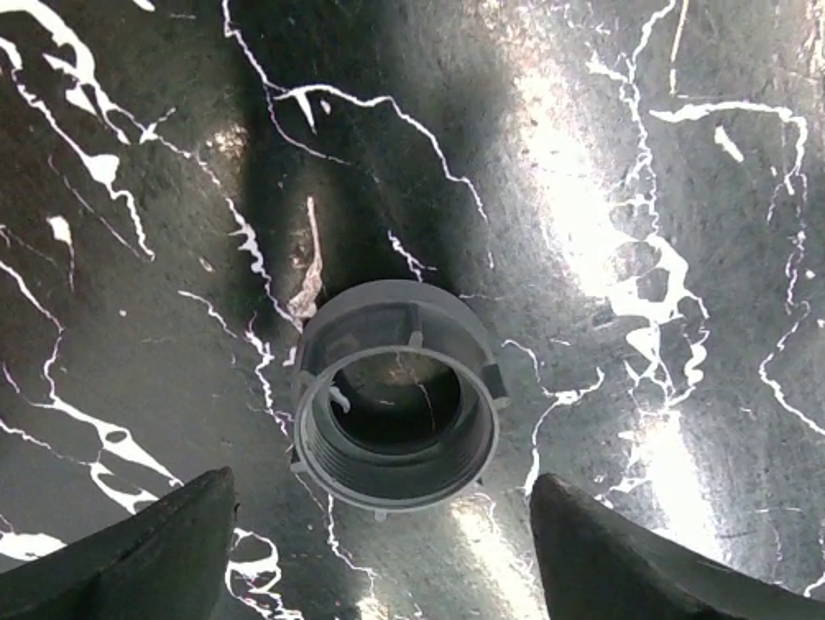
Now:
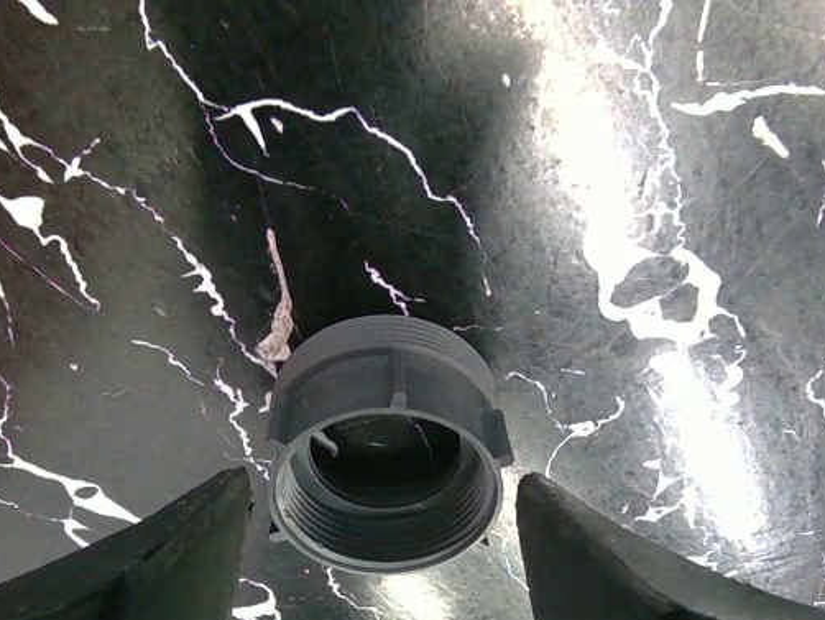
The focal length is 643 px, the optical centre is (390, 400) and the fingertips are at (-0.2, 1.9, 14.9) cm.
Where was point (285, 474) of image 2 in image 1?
[308, 409]
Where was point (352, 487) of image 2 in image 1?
[362, 434]
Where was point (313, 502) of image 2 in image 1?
[327, 444]
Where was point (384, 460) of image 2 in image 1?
[390, 417]
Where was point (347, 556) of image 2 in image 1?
[355, 491]
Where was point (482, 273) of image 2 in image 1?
[487, 248]
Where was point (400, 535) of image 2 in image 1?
[402, 478]
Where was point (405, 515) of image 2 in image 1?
[407, 463]
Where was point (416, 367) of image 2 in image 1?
[430, 319]
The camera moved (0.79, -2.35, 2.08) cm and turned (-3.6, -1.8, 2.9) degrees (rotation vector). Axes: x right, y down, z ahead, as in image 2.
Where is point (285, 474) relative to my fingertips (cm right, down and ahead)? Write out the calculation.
Match in image 1: (308, 409)
Lens distortion: small
Corrected for the turn = (308, 409) rotated by (3.6, 1.8, -2.9) degrees = (328, 372)
Parallax in y = 372 - 474 = -102 px
Pixels from centre = 372 - 400 = -28 px
Depth = (focal length · move down - pixels from centre · move ahead) / parallax = (643 · (-2.35) - (-28) · 2.08) / (-102) = (-1511.05 - (-58.24)) / (-102) = -1452.81 / (-102) = 14.2 cm
Right of the camera = (x - centre x) · depth / focal length = (285 - 390) · 14.2 / 643 = -2.3 cm
Down from the camera = (y - centre y) · depth / focal length = (474 - 400) · 14.2 / 643 = 1.6 cm
From the fingertips = (right, down, depth) - fingertips = (-2.3, 1.6, 14.2) - (-0.2, 1.9, 14.9) = (-2.1, -0.3, -0.7) cm
If I closed now, would that point be between the fingertips? maybe
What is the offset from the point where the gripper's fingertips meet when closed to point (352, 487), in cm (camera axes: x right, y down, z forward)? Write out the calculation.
Match in image 1: (362, 434)
Lens distortion: small
Corrected for the turn = (362, 434) rotated by (3.6, 1.8, -2.9) degrees = (383, 394)
Parallax in y = 394 - 487 = -93 px
Pixels from centre = 394 - 400 = -6 px
Depth = (focal length · move down - pixels from centre · move ahead) / parallax = (643 · (-2.35) - (-6) · 2.08) / (-93) = (-1511.05 - (-12.48)) / (-93) = -1498.57 / (-93) = 16.1 cm
Right of the camera = (x - centre x) · depth / focal length = (352 - 390) · 16.1 / 643 = -1.0 cm
Down from the camera = (y - centre y) · depth / focal length = (487 - 400) · 16.1 / 643 = 2.2 cm
From the fingertips = (right, down, depth) - fingertips = (-1.0, 2.2, 16.1) - (-0.2, 1.9, 14.9) = (-0.8, 0.3, 1.2) cm
If I closed now, would that point be between the fingertips? maybe
